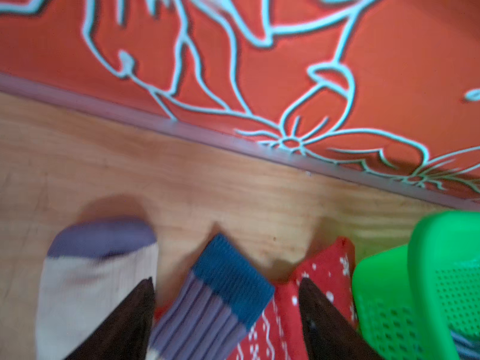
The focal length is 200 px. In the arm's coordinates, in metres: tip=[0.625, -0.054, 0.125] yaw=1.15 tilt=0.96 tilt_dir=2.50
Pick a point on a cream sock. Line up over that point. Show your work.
Cream sock: at (94, 281)
Going straight down, the gripper lands at: (192, 284)
Gap right in the picture ≈ -0.077 m
Gap up in the picture ≈ 0.003 m
Picture right, in the arm's axes = (cos(yaw), sin(yaw)) = (cos(1.15), sin(1.15)) = (0.408, 0.913)
Picture up, in the arm's axes = (-sin(yaw), cos(yaw)) = (-0.913, 0.408)
Move = gap right * picture right + gap up * picture up = -0.077 * (0.408, 0.913) + 0.003 * (-0.913, 0.408) = (-0.034, -0.069) m
New position = tip + move = (0.625, -0.054) + (-0.034, -0.069) = (0.591, -0.123) m
Distance to move = sqrt((-0.034)^2 + (-0.069)^2) = 0.077 m
Lined up to begin with (within 0.02 m)? 0.077 >= 0.02, so no
